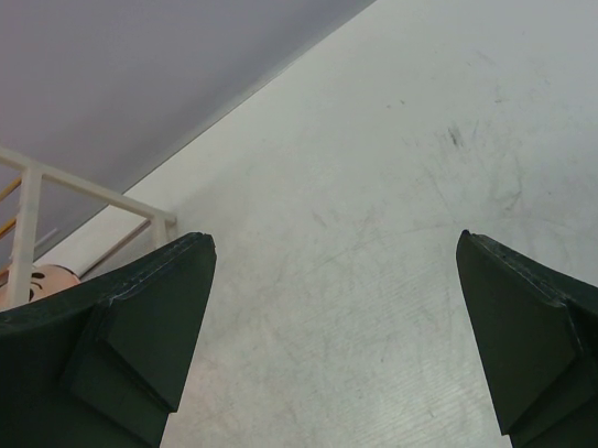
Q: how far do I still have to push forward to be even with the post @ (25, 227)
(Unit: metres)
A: 0.149
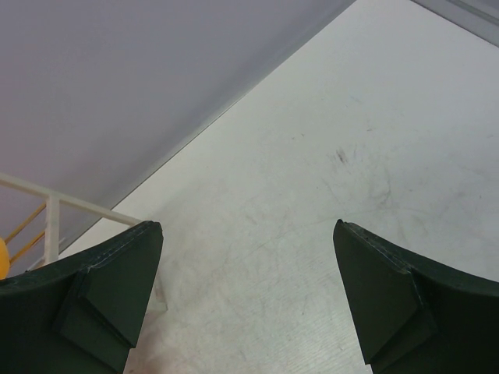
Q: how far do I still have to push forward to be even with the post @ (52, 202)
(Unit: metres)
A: 0.194
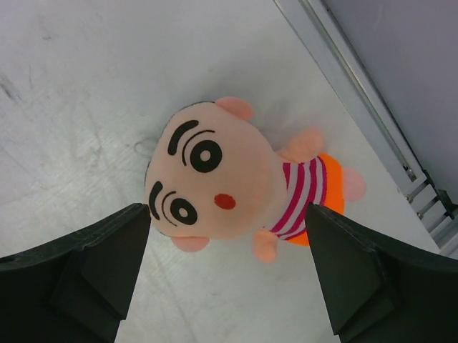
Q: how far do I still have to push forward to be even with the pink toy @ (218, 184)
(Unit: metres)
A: 0.030
